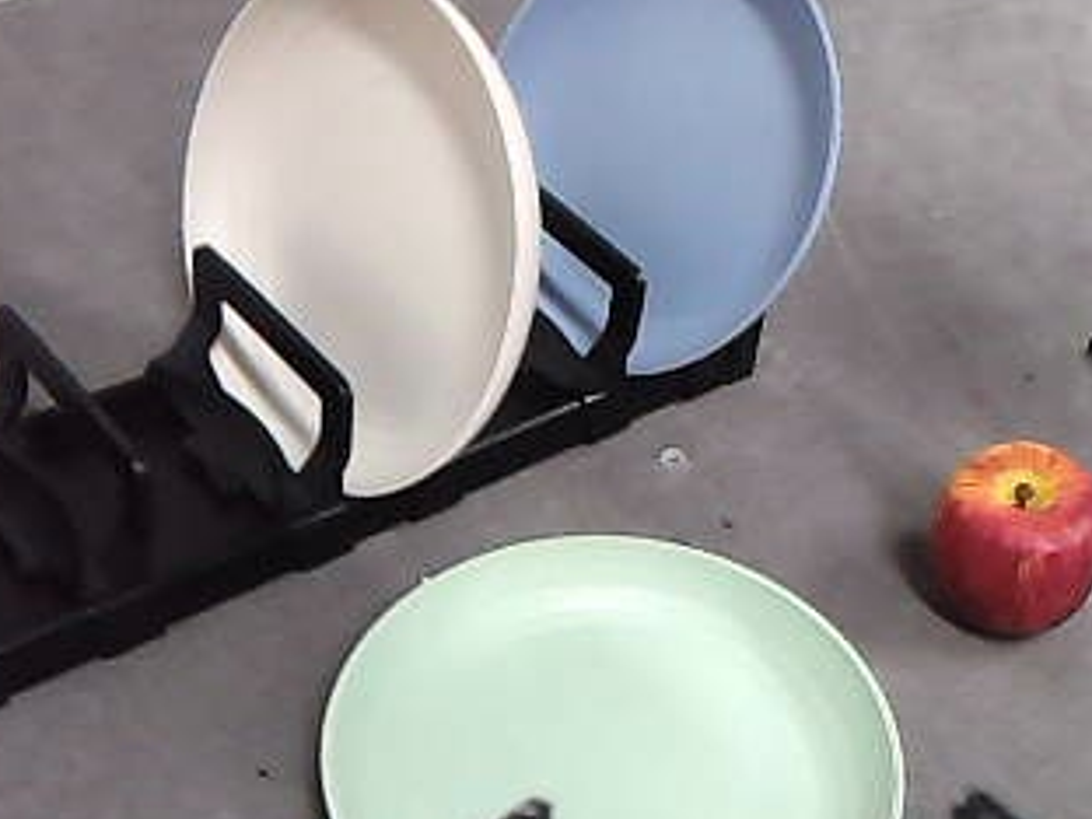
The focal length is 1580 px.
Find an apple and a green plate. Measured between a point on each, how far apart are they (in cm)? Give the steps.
Apple: at (1023, 519), depth ≈ 61.2 cm
Green plate: at (649, 687), depth ≈ 59.1 cm
Offset across the image ≈ 15.6 cm
Depth offset = 61.2 − 59.1 = 2.1 cm
Total distance = √(offset across the image² + depth offset²) = √(15.6² + 2.1²) = 15.7 cm
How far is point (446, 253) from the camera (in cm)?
59.7
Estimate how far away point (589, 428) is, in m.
0.688
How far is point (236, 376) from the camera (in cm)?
65.2
